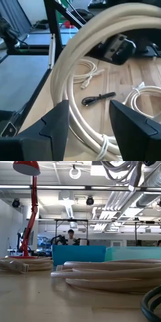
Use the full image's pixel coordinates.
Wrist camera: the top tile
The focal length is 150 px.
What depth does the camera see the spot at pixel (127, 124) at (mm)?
I'd say 75 mm.
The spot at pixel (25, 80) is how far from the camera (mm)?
About 1915 mm from the camera.
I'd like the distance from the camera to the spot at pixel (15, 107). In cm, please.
The depth is 154.9 cm.
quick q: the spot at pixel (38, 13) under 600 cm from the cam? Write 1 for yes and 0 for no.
1
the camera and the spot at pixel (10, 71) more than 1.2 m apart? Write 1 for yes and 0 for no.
1
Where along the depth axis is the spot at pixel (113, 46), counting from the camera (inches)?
It's 6.9 in away.
